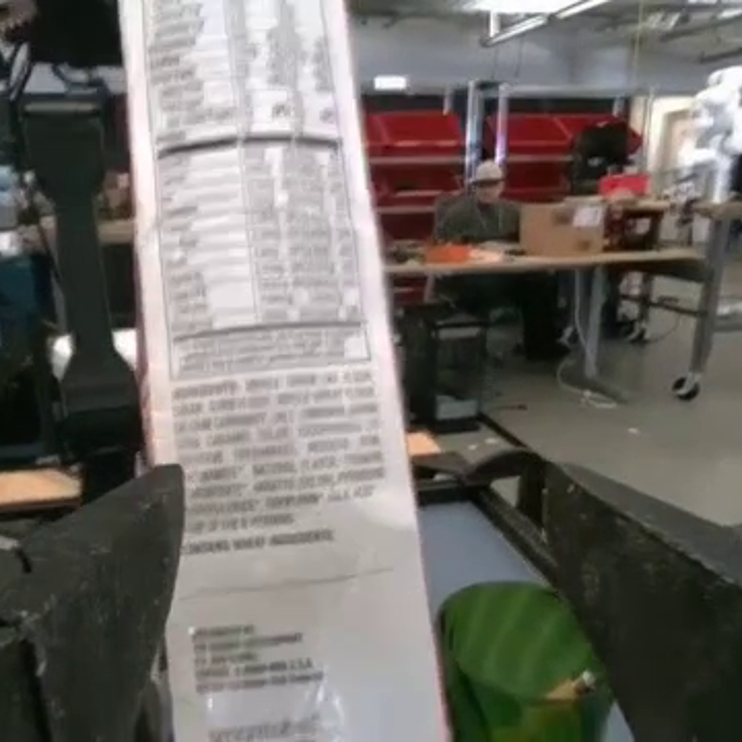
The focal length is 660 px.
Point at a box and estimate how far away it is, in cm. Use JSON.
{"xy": [563, 227], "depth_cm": 304.7}
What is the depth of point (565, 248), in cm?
307.8
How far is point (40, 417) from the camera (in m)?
2.617
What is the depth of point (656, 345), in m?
4.031
